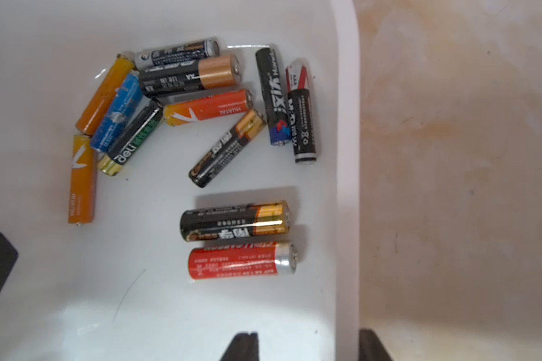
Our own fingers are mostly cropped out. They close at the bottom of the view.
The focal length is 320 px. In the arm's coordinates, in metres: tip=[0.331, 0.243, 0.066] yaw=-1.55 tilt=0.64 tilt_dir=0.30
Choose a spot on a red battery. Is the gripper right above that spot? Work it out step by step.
Red battery: at (263, 257)
Where the gripper would land: (324, 313)
Gap right in the picture ≈ -0.025 m
Gap up in the picture ≈ 0.024 m
Picture right, in the arm's axes = (cos(yaw), sin(yaw)) = (cos(-1.55), sin(-1.55)) = (0.021, -1.000)
Picture up, in the arm's axes = (-sin(yaw), cos(yaw)) = (1.000, 0.021)
Move = gap right · picture right + gap up · picture up = -0.025 · (0.021, -1.000) + 0.024 · (1.000, 0.021) = (0.023, 0.026) m
New position = tip + move = (0.331, 0.243) + (0.023, 0.026) = (0.354, 0.269) m
Length of the move = √(0.023² + 0.026²) = 0.035 m
Lined up (within 0.02 m)? 0.035 ≥ 0.02, so no
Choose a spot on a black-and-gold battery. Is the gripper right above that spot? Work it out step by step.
Black-and-gold battery: at (237, 221)
Where the gripper would land: (324, 313)
Gap right in the picture ≈ -0.037 m
Gap up in the picture ≈ 0.039 m
Picture right, in the arm's axes = (cos(yaw), sin(yaw)) = (cos(-1.55), sin(-1.55)) = (0.021, -1.000)
Picture up, in the arm's axes = (-sin(yaw), cos(yaw)) = (1.000, 0.021)
Move = gap right · picture right + gap up · picture up = -0.037 · (0.021, -1.000) + 0.039 · (1.000, 0.021) = (0.038, 0.038) m
New position = tip + move = (0.331, 0.243) + (0.038, 0.038) = (0.369, 0.281) m
Length of the move = √(0.038² + 0.038²) = 0.054 m
Lined up (within 0.02 m)? 0.054 ≥ 0.02, so no
